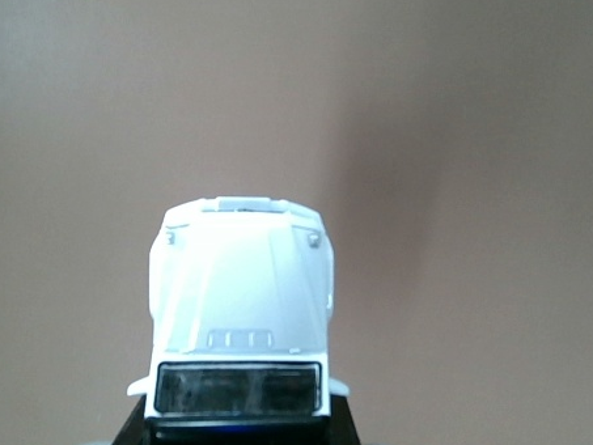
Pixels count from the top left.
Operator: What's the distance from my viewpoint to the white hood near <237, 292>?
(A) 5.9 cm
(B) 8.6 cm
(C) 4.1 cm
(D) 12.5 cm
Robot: (D) 12.5 cm
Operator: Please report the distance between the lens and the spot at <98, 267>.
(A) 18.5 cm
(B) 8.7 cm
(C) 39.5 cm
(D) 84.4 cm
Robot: (C) 39.5 cm
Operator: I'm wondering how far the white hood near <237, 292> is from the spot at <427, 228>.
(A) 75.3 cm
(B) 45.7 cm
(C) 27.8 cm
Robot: (C) 27.8 cm
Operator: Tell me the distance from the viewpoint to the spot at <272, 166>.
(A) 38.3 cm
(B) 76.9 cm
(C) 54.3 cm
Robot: (A) 38.3 cm
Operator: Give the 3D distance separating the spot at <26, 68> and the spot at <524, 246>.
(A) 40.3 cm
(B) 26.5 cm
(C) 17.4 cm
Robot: (A) 40.3 cm
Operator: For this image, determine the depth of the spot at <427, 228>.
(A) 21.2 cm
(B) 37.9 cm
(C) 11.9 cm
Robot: (B) 37.9 cm
